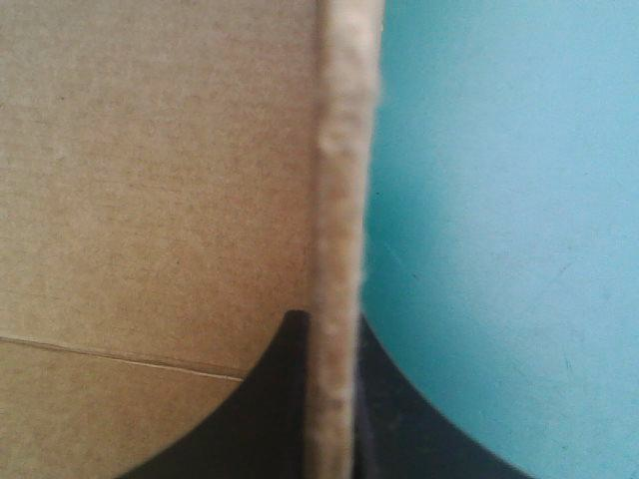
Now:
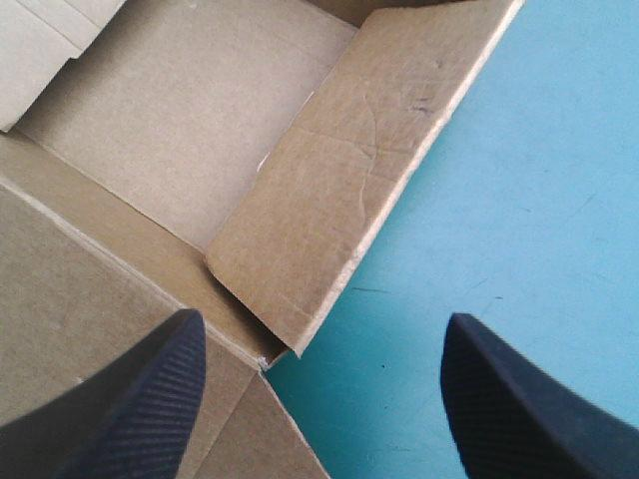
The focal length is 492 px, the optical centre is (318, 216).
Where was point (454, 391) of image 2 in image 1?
on the gripper
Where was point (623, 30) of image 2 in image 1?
[634, 236]
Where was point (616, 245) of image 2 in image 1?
out of view
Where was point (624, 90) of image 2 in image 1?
out of view
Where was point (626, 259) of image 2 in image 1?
out of view
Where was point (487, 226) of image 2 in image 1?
out of view
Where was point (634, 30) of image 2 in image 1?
out of view
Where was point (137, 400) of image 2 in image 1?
on the gripper
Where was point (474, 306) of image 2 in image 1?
out of view
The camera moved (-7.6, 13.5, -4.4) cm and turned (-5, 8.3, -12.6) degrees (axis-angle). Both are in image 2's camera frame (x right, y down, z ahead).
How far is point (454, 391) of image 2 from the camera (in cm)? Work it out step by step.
Same point in image 1: it moves with the camera, so can't triangulate
Depth by eye ≈ 11.1 cm
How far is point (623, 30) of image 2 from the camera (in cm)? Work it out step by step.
Same point in image 1: (634, 236)
Lens distortion: small
With the camera's turn undone = (634, 236) rotated by (5, -8.3, 12.6) degrees = (534, 249)
Disparity in y = 249 - 30 = 219 px
Pixels from centre = 249 - 216 = 33 px
Depth = (focal length * move down - pixels from centre * move ahead) / disparity = (492 * 13.5 - 33 * (-4.4)) / 219 = (6642 - (-145.2)) / 219 = 6787.2 / 219 = 31.0 cm
